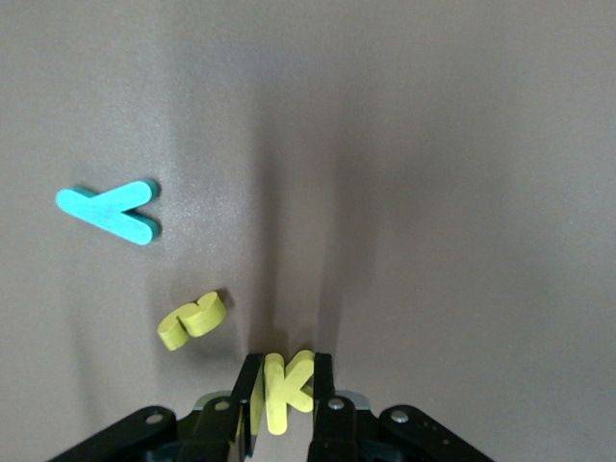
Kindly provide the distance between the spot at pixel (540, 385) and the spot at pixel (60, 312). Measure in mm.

approximately 209mm

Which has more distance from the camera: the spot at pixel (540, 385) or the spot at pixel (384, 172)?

the spot at pixel (540, 385)

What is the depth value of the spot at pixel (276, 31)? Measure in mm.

approximately 132mm

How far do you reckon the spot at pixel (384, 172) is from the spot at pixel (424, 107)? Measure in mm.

approximately 29mm

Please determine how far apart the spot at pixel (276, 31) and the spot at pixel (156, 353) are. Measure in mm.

approximately 133mm

